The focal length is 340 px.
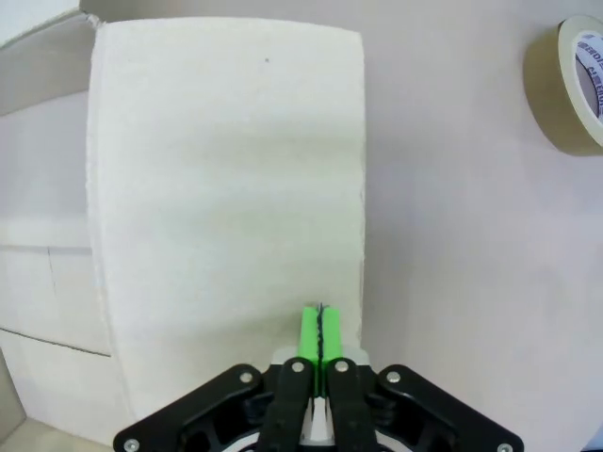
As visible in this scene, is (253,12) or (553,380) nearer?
(253,12)

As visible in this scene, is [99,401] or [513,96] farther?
[99,401]

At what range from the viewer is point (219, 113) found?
0.122 metres

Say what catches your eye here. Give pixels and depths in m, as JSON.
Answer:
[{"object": "tape roll", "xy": [575, 85], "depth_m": 0.154}]

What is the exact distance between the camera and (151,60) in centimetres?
11.7

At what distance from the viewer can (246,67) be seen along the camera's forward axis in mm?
119

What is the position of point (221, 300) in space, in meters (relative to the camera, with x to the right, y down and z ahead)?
(-0.033, 0.028, 0.135)

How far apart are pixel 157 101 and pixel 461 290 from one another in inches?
8.96

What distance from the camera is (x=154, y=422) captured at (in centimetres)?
7.4

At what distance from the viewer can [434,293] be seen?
0.229 metres

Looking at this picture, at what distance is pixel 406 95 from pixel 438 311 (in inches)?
6.14

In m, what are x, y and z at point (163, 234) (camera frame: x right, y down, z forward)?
(-0.056, 0.001, 0.129)

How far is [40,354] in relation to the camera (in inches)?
9.73

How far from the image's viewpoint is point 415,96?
8.18 inches

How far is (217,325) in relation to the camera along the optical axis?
0.449 ft

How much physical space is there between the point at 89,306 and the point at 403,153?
27.2cm

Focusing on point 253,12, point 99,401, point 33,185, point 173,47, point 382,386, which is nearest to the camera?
point 382,386

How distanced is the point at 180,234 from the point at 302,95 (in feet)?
0.241
